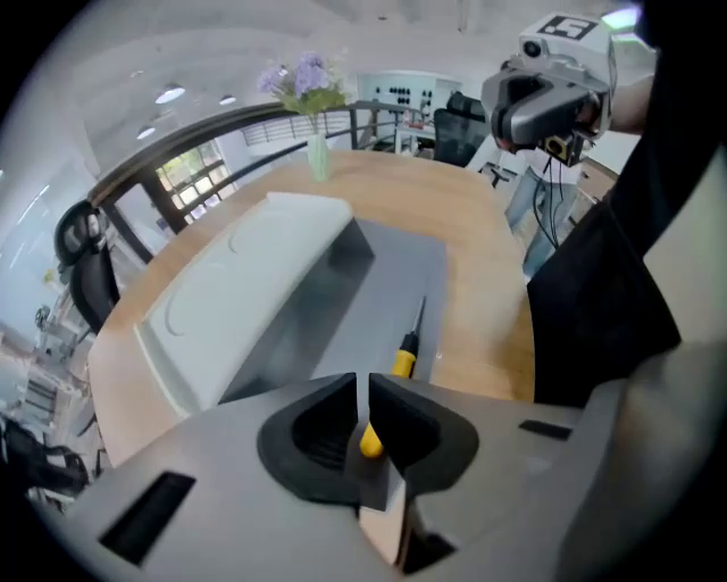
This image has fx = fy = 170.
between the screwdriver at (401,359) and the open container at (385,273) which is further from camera The open container.
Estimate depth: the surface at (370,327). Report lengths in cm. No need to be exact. 18 cm.
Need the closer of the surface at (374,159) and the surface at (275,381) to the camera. The surface at (275,381).
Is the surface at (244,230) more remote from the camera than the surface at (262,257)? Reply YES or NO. YES.
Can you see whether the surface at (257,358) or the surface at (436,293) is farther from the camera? The surface at (436,293).
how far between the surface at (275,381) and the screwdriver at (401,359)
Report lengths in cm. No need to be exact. 12 cm.
